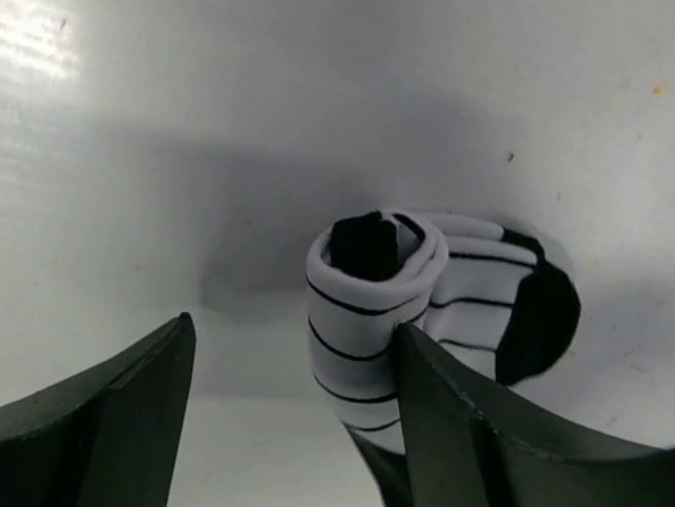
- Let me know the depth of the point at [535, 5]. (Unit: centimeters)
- about 12.5 cm
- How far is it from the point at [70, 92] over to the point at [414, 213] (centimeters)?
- about 9.4 cm
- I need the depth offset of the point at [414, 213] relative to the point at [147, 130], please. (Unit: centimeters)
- about 2.8 cm
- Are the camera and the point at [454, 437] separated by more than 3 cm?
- yes
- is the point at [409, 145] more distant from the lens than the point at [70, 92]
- yes
